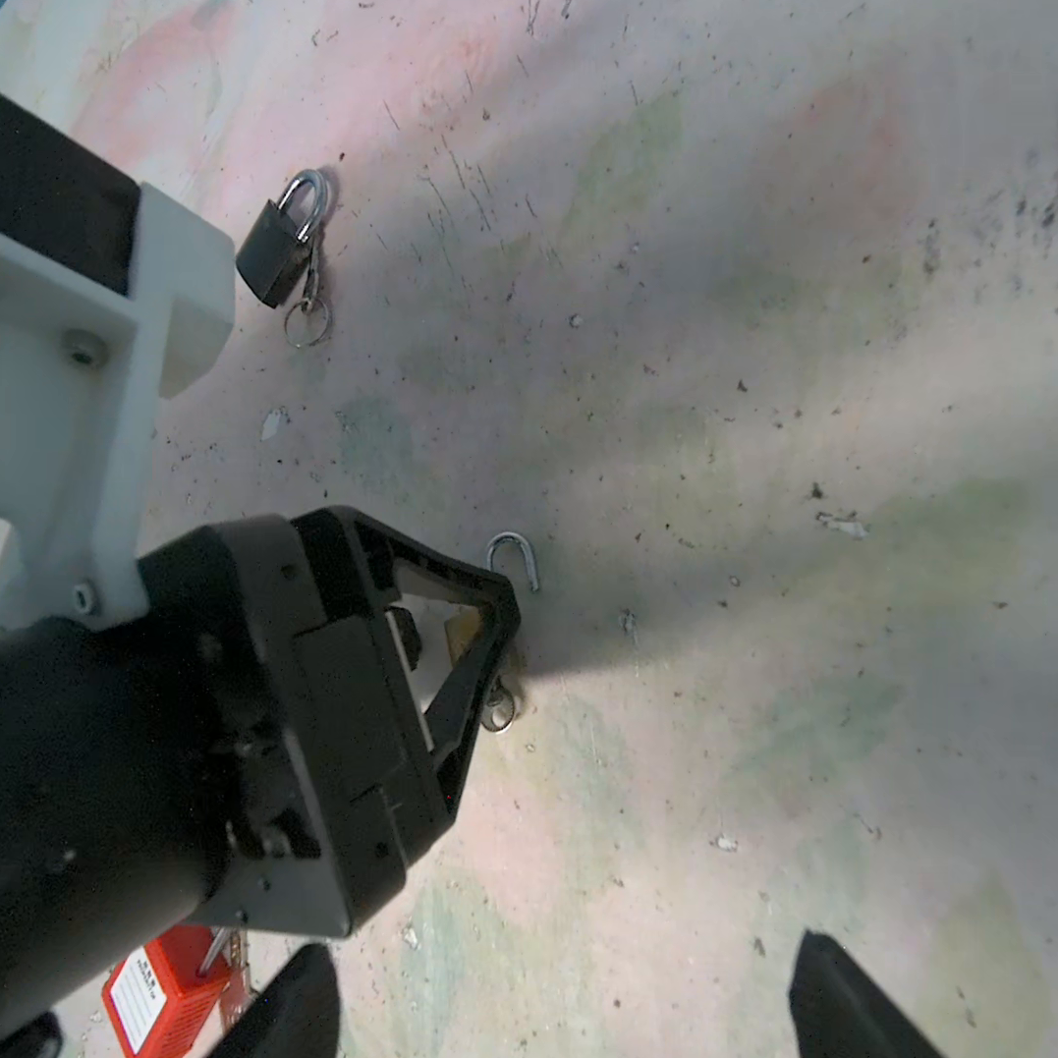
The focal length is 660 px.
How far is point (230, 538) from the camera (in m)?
0.102
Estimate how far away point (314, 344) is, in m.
0.268
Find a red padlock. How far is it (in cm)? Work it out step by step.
Position in the image: (169, 1009)
Edges: (115, 1032), (243, 951)
Span in the image = √((243 - 115)² + (1032 - 951)²) = 151 px
Actual span ≈ 5.9 cm
Distance = focal length · actual span / span in the image = 660 · 5.9 / 151 = 25.8 cm
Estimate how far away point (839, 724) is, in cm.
15.6
